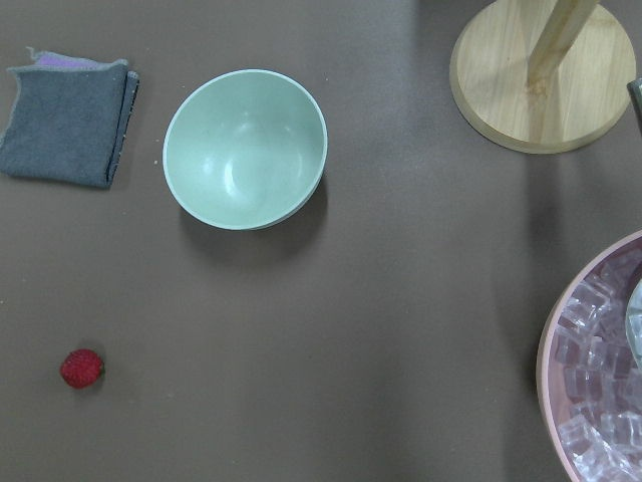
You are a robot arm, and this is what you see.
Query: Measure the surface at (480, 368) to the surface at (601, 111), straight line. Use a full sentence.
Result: The surface at (480, 368) and the surface at (601, 111) are 230 mm apart.
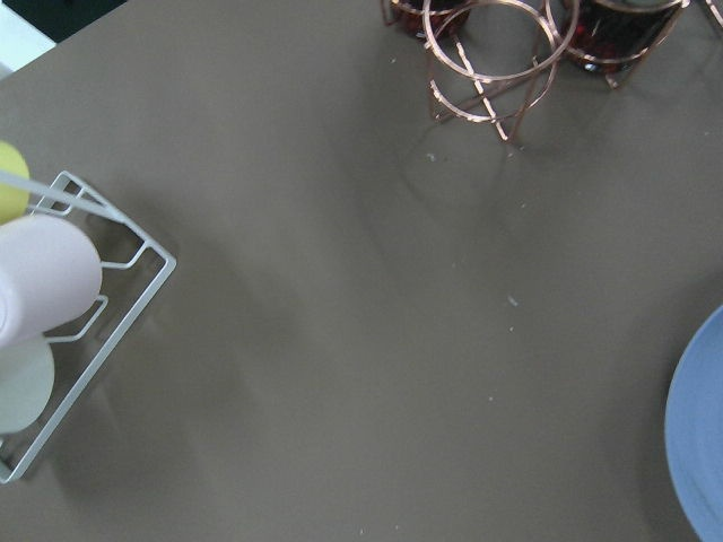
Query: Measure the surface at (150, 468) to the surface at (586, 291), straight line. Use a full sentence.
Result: The surface at (150, 468) and the surface at (586, 291) are 367 mm apart.
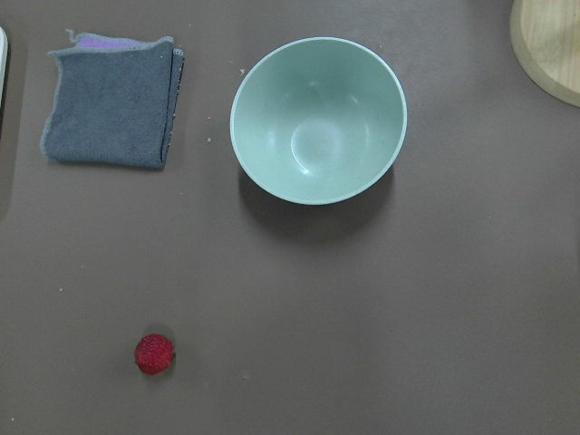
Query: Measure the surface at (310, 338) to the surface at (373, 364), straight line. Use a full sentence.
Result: The surface at (310, 338) and the surface at (373, 364) are 54 mm apart.
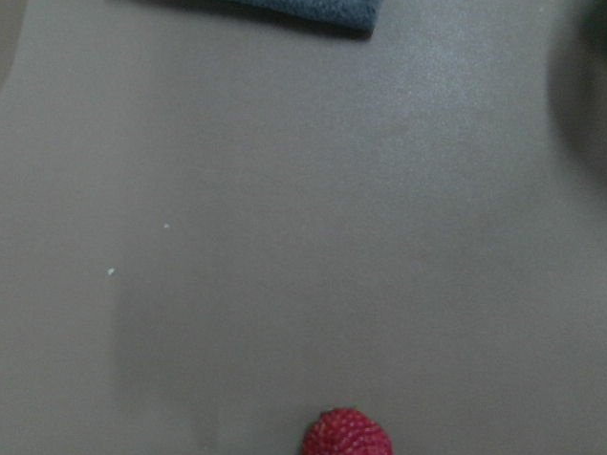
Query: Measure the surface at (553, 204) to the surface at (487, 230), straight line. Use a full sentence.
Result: The surface at (553, 204) and the surface at (487, 230) are 28 mm apart.
